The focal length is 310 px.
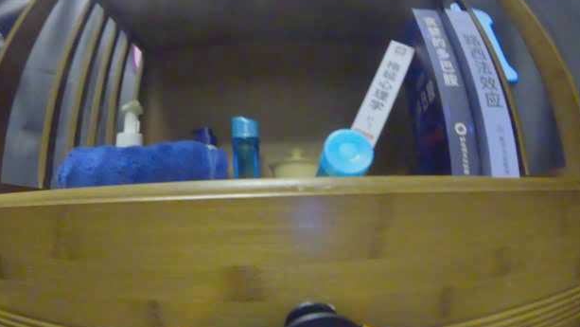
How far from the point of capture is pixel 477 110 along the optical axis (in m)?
0.277

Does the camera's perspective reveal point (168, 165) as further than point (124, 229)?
Yes

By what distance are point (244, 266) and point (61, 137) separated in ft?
0.994

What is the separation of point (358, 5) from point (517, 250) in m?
0.479

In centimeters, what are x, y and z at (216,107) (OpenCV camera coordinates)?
(-12.7, -11.6, 53.0)

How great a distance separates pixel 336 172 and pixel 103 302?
0.520 feet

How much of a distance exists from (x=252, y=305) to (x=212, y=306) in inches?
0.79

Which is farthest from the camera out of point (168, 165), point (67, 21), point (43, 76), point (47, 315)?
point (67, 21)

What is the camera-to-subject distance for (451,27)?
298 millimetres

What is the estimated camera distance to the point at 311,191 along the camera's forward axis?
15.2 centimetres

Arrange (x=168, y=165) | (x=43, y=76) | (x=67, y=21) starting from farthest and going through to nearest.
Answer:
(x=67, y=21) → (x=43, y=76) → (x=168, y=165)

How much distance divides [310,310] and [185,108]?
48.5 cm

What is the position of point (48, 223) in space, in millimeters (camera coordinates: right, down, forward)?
(-142, 33, 139)

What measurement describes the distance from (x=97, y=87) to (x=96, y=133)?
3.10 inches

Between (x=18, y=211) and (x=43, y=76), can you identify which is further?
(x=43, y=76)

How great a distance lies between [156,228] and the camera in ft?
0.465

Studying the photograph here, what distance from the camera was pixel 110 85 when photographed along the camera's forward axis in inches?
16.08

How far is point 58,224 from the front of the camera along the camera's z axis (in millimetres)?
139

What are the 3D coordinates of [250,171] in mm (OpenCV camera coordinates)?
(-55, 11, 428)

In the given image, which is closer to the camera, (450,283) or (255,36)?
(450,283)

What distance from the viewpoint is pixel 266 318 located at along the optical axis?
0.132 m

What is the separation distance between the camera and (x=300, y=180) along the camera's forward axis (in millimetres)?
158

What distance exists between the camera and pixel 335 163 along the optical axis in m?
0.180
